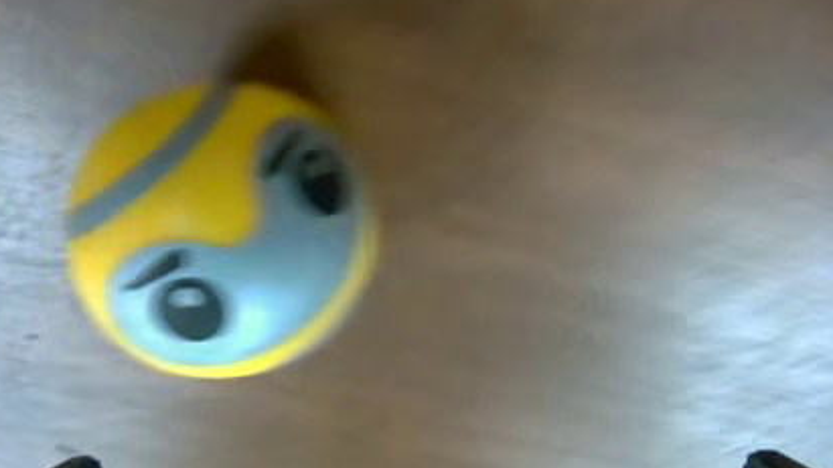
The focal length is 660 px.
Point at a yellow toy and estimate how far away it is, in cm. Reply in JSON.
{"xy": [217, 217], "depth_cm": 10.1}
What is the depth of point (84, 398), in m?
0.203
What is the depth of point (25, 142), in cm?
15.8
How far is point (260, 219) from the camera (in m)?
0.103
